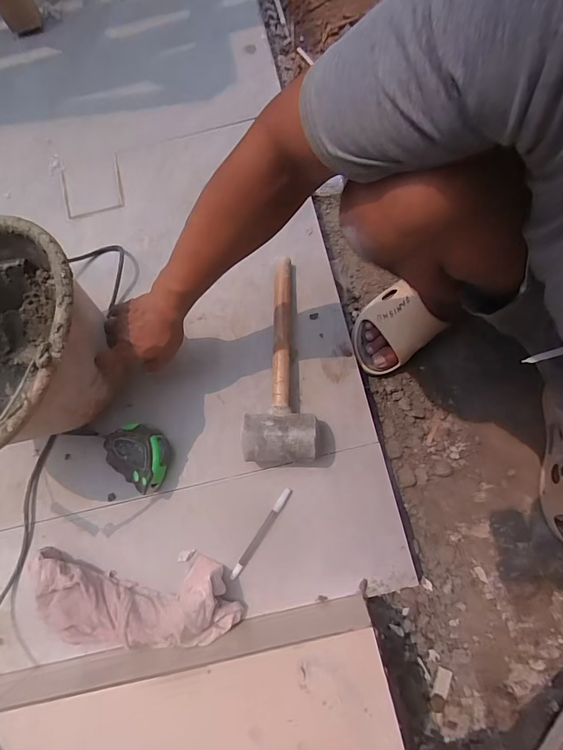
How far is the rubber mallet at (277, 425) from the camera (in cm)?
57.6
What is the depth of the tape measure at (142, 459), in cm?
57.0
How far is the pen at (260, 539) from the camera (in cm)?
56.1
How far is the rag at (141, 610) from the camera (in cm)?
52.0
